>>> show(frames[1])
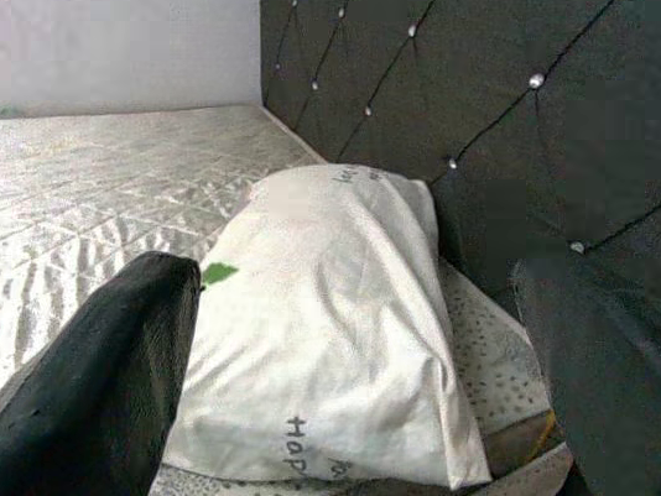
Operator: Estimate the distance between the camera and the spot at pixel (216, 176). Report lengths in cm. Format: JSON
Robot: {"result_cm": 109.2}
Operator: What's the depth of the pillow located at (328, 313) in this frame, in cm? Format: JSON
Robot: {"result_cm": 48.0}
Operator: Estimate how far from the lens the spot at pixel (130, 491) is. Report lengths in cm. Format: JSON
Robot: {"result_cm": 7.2}
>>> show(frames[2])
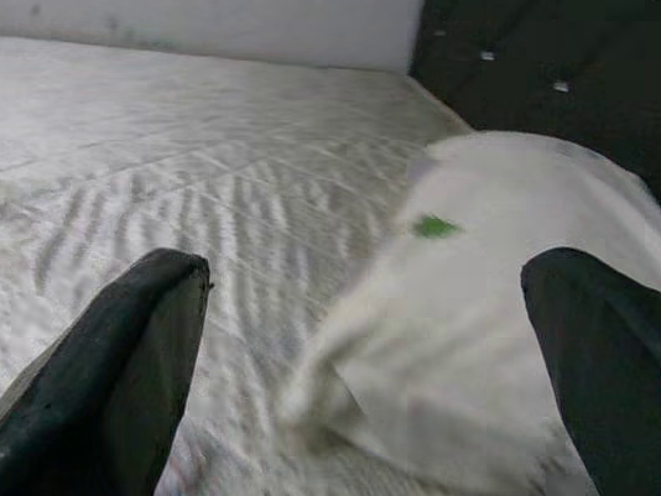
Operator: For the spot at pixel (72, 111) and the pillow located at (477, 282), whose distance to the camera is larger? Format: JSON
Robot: {"result": "spot at pixel (72, 111)"}
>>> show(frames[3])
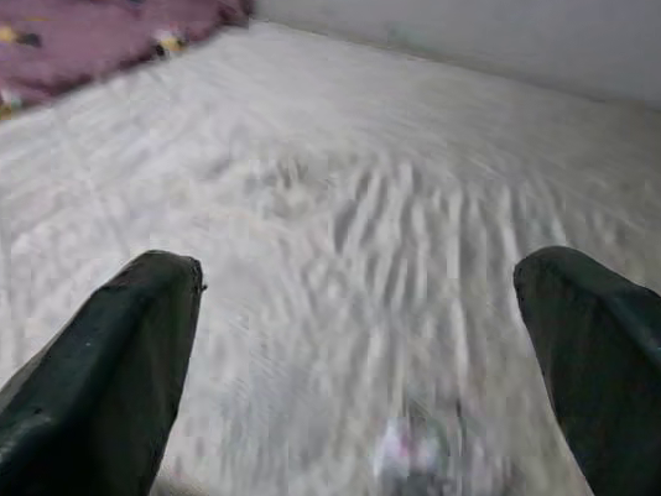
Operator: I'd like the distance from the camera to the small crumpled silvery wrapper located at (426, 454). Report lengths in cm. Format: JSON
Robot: {"result_cm": 32.5}
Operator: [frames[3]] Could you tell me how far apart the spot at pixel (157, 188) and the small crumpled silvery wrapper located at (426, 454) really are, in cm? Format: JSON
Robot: {"result_cm": 42.0}
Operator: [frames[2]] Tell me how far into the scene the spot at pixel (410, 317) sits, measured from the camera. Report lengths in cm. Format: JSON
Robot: {"result_cm": 36.9}
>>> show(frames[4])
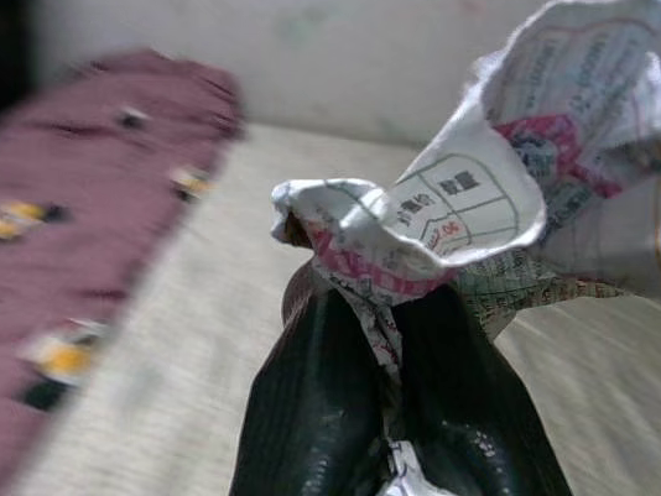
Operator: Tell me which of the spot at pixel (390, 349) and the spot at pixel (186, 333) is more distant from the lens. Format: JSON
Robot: {"result": "spot at pixel (186, 333)"}
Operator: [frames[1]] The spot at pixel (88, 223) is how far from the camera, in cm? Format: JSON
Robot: {"result_cm": 88.6}
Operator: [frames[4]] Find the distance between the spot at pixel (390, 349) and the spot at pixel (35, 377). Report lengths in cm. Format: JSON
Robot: {"result_cm": 57.7}
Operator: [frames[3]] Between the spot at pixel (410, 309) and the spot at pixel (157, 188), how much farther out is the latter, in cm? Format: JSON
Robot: {"result_cm": 10.6}
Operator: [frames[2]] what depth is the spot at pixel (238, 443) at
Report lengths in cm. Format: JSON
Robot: {"result_cm": 38.9}
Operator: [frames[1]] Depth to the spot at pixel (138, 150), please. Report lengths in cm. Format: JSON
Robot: {"result_cm": 119.1}
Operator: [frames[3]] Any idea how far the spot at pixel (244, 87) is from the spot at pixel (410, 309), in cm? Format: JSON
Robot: {"result_cm": 60.6}
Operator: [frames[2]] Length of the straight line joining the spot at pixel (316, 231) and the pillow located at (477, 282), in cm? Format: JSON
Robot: {"result_cm": 31.8}
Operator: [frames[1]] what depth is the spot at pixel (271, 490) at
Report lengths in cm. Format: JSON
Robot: {"result_cm": 47.7}
